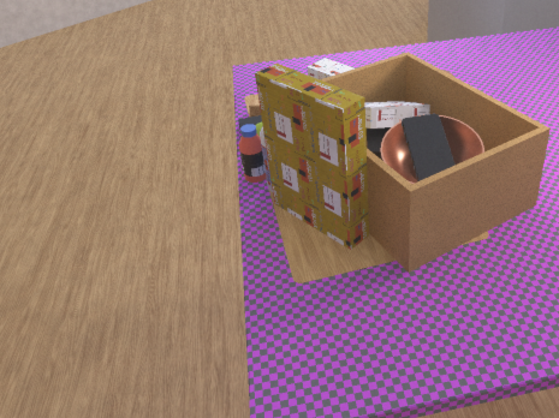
depth at the box near (316, 151) - 909 millimetres
the phone near (427, 145) or the bottle near (251, 154) in front - the phone
distance camera to pixel (379, 78) - 1179 millimetres
the bottle near (251, 154) → the phone near (427, 145) length - 352 millimetres
pixel (197, 244) camera distance - 2209 millimetres
camera distance pixel (124, 205) minus pixel (305, 208) - 1427 millimetres
pixel (161, 328) depth estimate - 1919 millimetres
